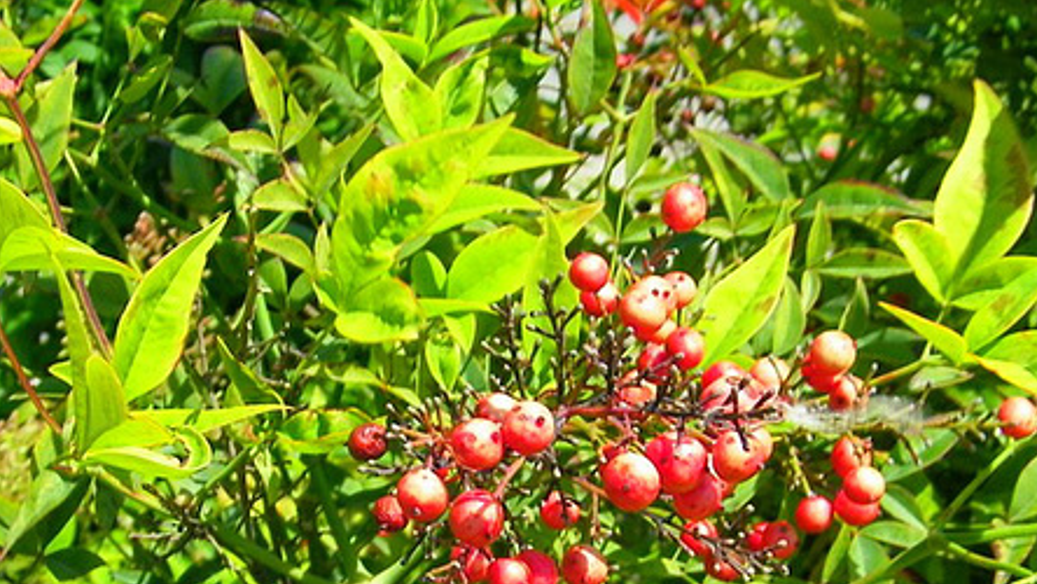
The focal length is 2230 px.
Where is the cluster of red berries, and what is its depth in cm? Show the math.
Pixel: (620, 449)
Opposite edges: (377, 519), (1031, 402)
Size in pixels = √((1031 - 377)² + (519 - 402)²) = 664 px
Physical size ≈ 11.7 cm
Distance = focal length × physical size / size in pixels = 2230 × 11.7 / 664 = 39.3 cm
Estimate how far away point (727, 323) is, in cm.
39.0
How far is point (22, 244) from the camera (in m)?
0.349
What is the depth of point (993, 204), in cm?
40.2
